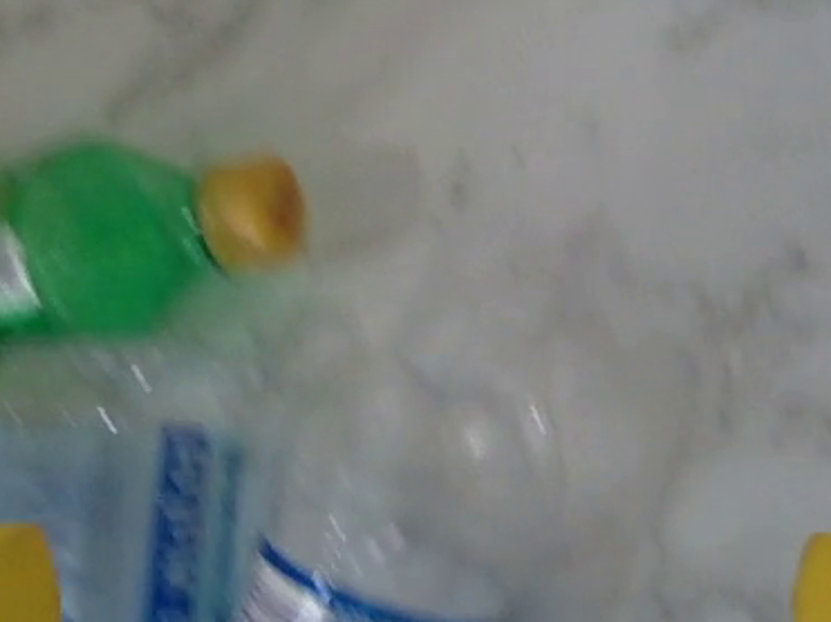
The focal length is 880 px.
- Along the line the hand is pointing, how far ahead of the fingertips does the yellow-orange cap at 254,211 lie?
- About 0.139 metres.
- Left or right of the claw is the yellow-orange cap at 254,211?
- Left.
